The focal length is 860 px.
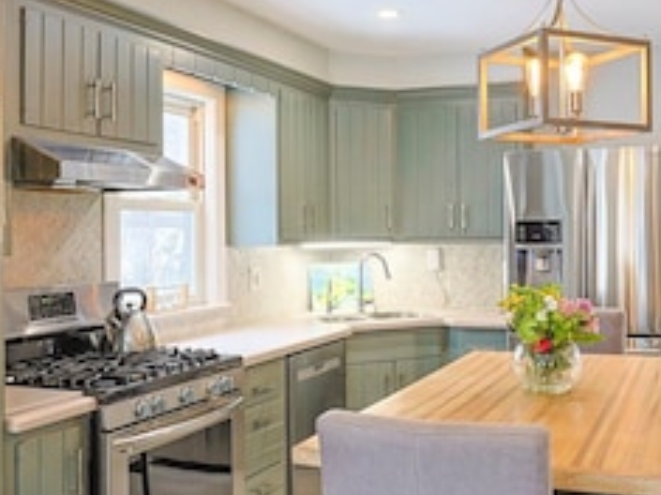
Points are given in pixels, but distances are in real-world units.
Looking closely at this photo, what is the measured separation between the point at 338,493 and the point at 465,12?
313 centimetres

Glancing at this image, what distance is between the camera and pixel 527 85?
2.51m

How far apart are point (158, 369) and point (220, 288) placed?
1.53 m

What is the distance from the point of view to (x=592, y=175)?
4540 mm

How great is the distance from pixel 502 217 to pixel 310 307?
127 cm

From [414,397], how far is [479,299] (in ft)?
9.85

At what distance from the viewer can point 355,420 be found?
1.69 meters

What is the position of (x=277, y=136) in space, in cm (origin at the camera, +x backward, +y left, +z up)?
(-454, 26, 59)

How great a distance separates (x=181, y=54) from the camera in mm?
3796

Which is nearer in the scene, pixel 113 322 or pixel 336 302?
pixel 113 322

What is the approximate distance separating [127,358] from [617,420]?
182cm

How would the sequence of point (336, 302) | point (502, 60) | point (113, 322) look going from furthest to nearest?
point (336, 302) > point (113, 322) > point (502, 60)

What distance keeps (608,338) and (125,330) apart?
6.60 ft

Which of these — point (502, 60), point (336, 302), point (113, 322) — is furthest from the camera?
point (336, 302)

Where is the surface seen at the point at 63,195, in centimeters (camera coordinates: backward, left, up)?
(-339, 100, 20)

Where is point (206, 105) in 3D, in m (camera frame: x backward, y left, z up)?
(-4.53, 0.62, 0.74)

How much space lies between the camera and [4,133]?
107 inches

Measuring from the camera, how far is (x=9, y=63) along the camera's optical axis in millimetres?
2849

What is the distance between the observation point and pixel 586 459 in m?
1.80

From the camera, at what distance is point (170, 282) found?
4231mm

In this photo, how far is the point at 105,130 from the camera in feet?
10.7

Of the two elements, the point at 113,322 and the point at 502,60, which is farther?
the point at 113,322

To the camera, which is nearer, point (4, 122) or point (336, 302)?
point (4, 122)
